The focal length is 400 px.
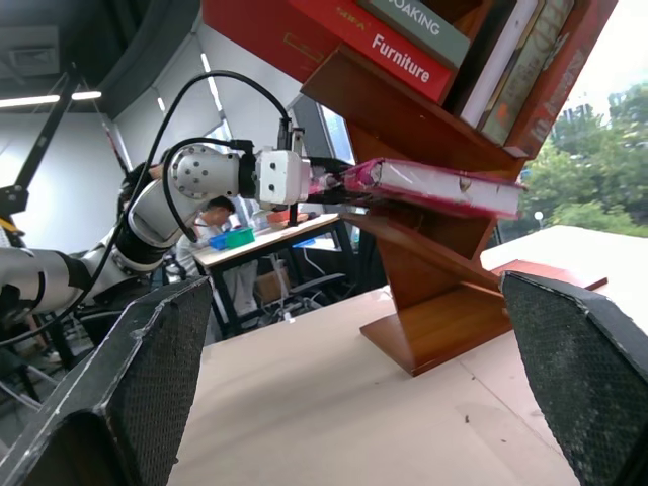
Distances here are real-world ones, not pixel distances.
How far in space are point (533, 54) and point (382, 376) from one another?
355 millimetres

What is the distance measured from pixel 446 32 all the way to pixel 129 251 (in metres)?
0.408

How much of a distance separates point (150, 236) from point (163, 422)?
42.4 centimetres

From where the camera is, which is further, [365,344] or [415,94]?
[365,344]

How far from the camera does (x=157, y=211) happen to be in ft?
1.473

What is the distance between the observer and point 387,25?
1.147 feet

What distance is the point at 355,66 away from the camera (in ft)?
1.192

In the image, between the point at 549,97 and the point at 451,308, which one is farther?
the point at 451,308

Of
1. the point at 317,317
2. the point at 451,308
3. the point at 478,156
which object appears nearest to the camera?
the point at 478,156

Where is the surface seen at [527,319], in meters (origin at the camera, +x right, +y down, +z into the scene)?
(0.048, 0.017, 0.090)

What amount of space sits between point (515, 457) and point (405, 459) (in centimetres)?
8.2

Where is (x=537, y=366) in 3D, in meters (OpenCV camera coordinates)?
(0.048, 0.027, 0.086)

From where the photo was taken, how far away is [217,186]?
0.430m

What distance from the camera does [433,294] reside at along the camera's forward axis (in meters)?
0.551

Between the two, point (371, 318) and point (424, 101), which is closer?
point (424, 101)

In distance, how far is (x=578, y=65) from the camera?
35.5 centimetres

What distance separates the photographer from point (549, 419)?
0.081m

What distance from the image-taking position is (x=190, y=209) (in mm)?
447

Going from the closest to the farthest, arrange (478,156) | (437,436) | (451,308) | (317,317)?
(437,436), (478,156), (451,308), (317,317)

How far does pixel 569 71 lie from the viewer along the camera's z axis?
0.355 m

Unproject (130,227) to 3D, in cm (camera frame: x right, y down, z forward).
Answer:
(-21.3, -1.8, 45.4)

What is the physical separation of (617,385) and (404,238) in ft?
1.248

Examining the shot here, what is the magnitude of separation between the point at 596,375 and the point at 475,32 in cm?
40.5
